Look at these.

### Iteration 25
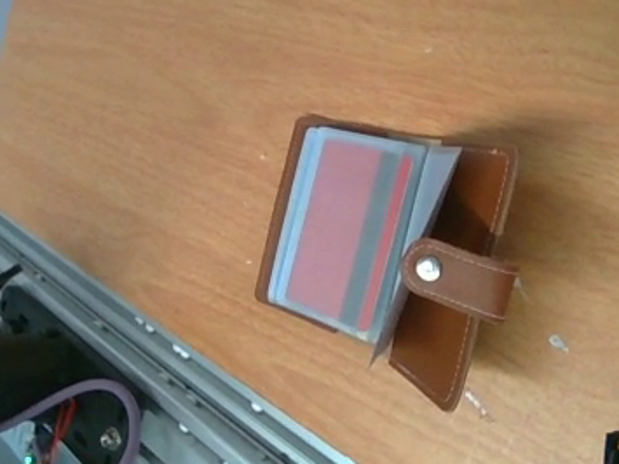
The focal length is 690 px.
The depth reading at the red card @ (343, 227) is 339 mm.

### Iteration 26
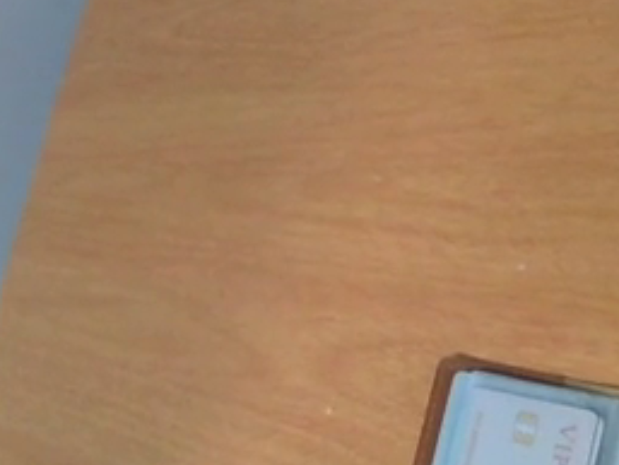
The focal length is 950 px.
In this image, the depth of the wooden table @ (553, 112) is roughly 389 mm.
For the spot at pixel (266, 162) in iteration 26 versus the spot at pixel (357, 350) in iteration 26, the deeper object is the spot at pixel (266, 162) in iteration 26.
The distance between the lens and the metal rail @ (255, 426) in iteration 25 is 389 mm.
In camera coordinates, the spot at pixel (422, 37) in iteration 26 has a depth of 458 mm.
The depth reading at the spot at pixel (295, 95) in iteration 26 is 519 mm.
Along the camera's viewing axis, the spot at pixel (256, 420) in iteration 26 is 463 mm out.
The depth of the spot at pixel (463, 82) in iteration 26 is 431 mm.
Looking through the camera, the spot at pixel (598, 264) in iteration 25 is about 272 mm away.
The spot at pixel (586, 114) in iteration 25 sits 280 mm from the camera.
